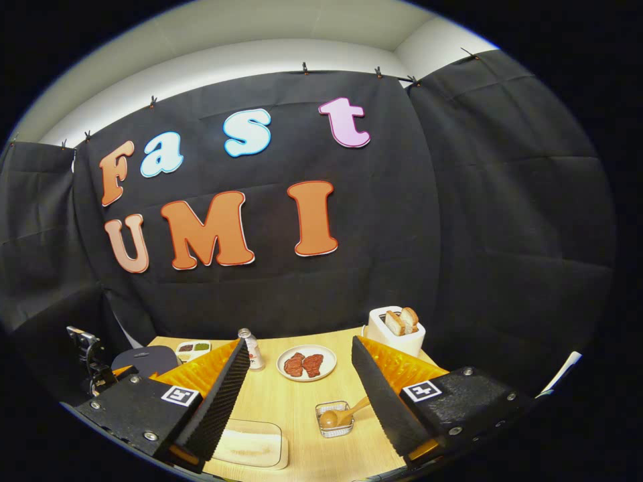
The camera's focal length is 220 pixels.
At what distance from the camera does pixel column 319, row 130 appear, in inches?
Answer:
29.5 inches or so.
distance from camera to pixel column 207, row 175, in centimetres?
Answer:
The camera is 70.0 centimetres from pixel column 207, row 175.
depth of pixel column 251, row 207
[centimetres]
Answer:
Its depth is about 74.4 centimetres.
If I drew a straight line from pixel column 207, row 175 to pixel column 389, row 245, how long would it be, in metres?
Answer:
They're about 0.784 metres apart.
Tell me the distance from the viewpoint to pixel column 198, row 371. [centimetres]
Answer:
Estimated at 7.9 centimetres.
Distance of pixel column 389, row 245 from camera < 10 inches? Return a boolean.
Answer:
false
